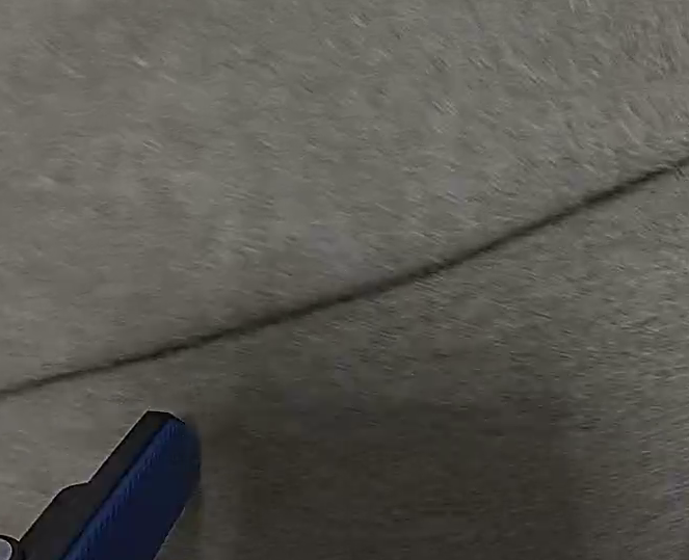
- Estimate the distance from the camera to the olive-brown knitted sweater @ x=369, y=67. Answer in inches. Use a full sentence.
- In this image, the depth of the olive-brown knitted sweater @ x=369, y=67 is roughly 5.1 in.
- Estimate the distance from the camera to the surface at x=390, y=338. Answer in inches. Use a full sentence.
- In this image, the depth of the surface at x=390, y=338 is roughly 4.8 in.
- Estimate the distance from the camera to the surface at x=551, y=132. Answer in inches. Use a full sentence.
- In this image, the depth of the surface at x=551, y=132 is roughly 5.0 in.
- Estimate the distance from the camera to the surface at x=49, y=374. Answer in inches. Use a full sentence.
- In this image, the depth of the surface at x=49, y=374 is roughly 4.9 in.
